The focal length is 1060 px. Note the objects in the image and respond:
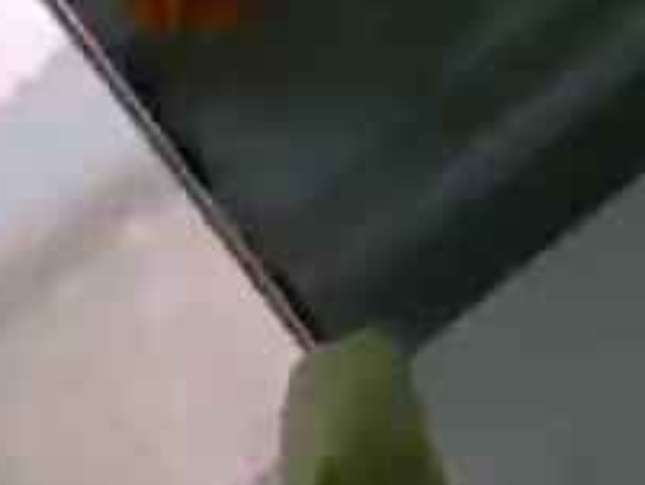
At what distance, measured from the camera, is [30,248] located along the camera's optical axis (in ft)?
5.515

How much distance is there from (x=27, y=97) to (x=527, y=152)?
836 millimetres

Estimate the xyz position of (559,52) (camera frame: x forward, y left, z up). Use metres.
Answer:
(1.325, -0.289, 0.228)

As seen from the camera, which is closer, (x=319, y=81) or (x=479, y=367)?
(x=479, y=367)

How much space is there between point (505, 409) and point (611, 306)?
0.254ft

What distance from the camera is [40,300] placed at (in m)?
1.695

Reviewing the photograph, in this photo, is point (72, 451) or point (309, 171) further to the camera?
point (72, 451)

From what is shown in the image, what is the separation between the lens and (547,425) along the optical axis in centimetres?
46.7

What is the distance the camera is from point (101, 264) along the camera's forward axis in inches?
66.96

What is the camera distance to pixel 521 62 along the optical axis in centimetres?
140.7

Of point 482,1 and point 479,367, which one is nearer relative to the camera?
point 479,367

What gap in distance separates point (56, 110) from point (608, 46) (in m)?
0.848

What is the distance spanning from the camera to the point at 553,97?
3.899ft

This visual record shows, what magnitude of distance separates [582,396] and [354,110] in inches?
42.71

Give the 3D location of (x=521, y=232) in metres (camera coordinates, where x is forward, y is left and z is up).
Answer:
(1.574, -0.292, 0.011)

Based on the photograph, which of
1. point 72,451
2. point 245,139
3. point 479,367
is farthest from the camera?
point 72,451

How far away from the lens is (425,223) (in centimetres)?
116.4

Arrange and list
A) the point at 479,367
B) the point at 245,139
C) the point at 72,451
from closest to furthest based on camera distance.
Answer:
the point at 479,367, the point at 245,139, the point at 72,451

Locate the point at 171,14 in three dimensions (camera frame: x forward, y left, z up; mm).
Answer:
(1094, 153, 228)

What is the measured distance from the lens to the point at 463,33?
1541 mm

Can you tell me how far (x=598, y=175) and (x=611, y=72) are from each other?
422 millimetres

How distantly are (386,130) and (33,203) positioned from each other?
0.571m

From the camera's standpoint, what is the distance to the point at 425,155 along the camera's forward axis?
4.323 feet
